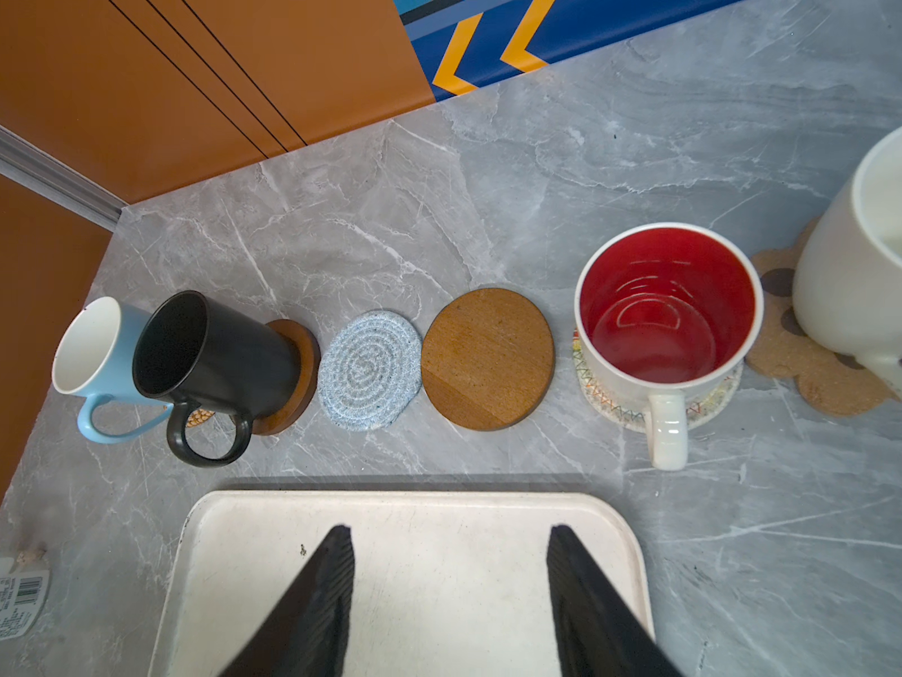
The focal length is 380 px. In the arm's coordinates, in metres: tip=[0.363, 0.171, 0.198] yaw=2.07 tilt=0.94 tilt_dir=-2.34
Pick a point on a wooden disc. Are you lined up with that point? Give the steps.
Wooden disc: at (489, 351)
Where the gripper would land if it went straight down: (556, 519)
Offset right in the image ~ -0.038 m
Offset up in the image ~ 0.112 m
Image right, in the arm's axes = (cos(yaw), sin(yaw)) = (cos(2.07), sin(2.07)) = (-0.479, 0.878)
Image up, in the arm's axes = (-sin(yaw), cos(yaw)) = (-0.878, -0.479)
Move = offset right * image right + offset up * image up = -0.038 * (-0.479, 0.878) + 0.112 * (-0.878, -0.479) = (-0.080, -0.087) m
New position = tip + move = (0.363, 0.171) + (-0.080, -0.087) = (0.283, 0.084) m
Length of the move = sqrt((-0.080)**2 + (-0.087)**2) = 0.118 m
Lined up (within 0.02 m)? 0.118 >= 0.02, so no
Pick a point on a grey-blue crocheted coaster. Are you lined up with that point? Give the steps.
Grey-blue crocheted coaster: at (369, 368)
Where the gripper would land if it went straight down: (556, 519)
Offset right in the image ~ -0.150 m
Offset up in the image ~ 0.114 m
Image right, in the arm's axes = (cos(yaw), sin(yaw)) = (cos(2.07), sin(2.07)) = (-0.479, 0.878)
Image up, in the arm's axes = (-sin(yaw), cos(yaw)) = (-0.878, -0.479)
Move = offset right * image right + offset up * image up = -0.150 * (-0.479, 0.878) + 0.114 * (-0.878, -0.479) = (-0.028, -0.186) m
New position = tip + move = (0.363, 0.171) + (-0.028, -0.186) = (0.335, -0.015) m
Length of the move = sqrt((-0.028)**2 + (-0.186)**2) = 0.188 m
Lined up (within 0.02 m)? 0.188 >= 0.02, so no
